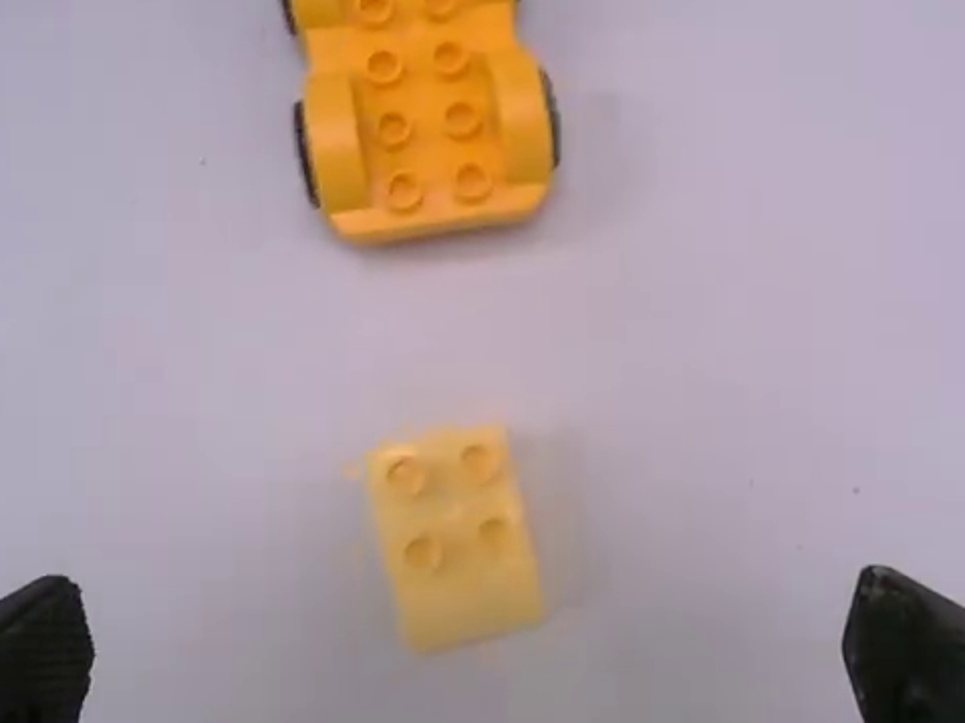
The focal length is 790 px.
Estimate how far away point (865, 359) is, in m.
0.204
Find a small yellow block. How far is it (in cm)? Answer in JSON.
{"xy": [460, 560], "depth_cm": 17.1}
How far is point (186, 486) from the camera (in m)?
0.192
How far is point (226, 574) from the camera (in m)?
0.188
